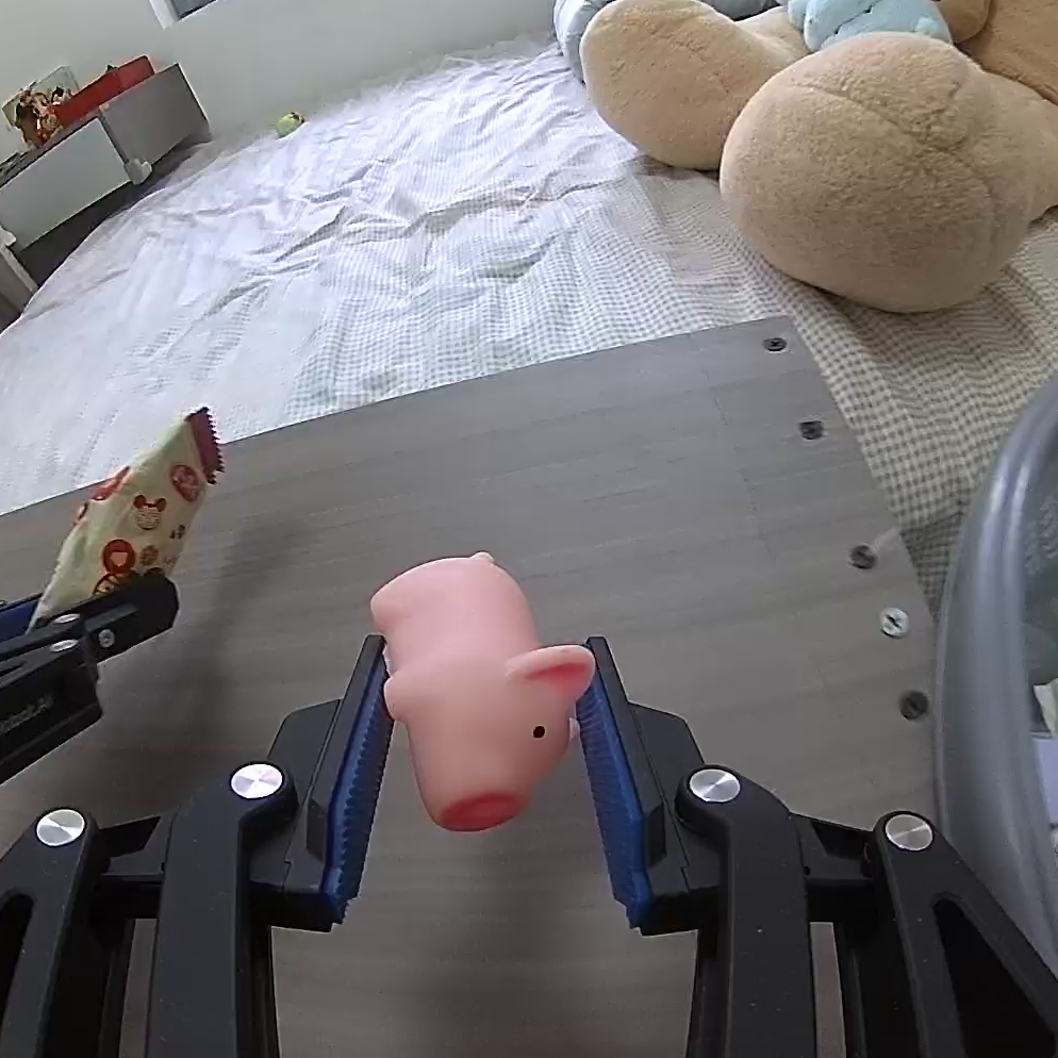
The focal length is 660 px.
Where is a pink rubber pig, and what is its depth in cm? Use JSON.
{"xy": [482, 704], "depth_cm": 9.4}
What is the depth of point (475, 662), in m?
0.098
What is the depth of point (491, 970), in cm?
12.5
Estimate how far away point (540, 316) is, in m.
0.455
